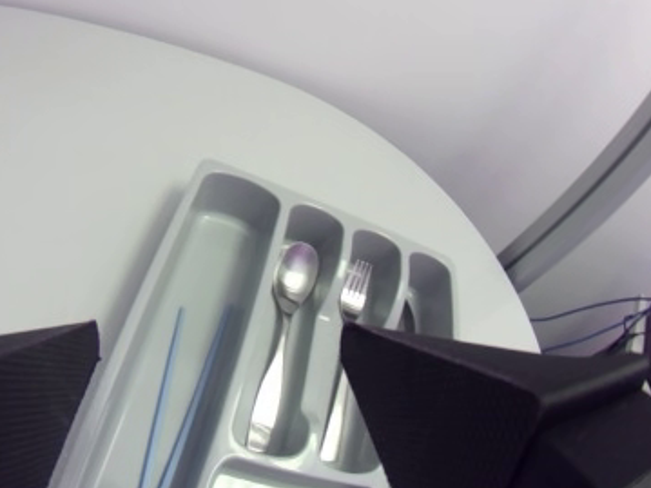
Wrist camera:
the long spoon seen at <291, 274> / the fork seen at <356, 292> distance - 74 millimeters.
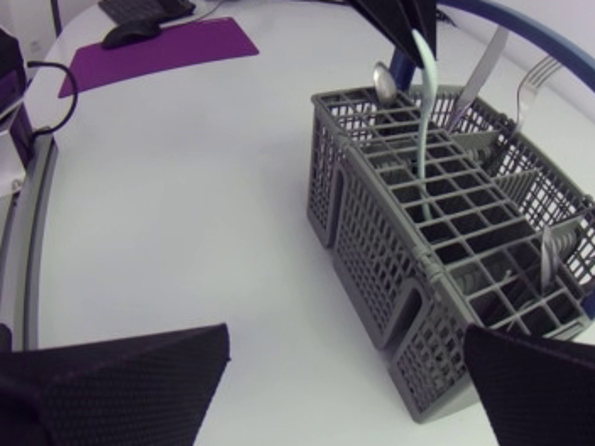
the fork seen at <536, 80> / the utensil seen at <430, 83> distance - 145 millimeters.
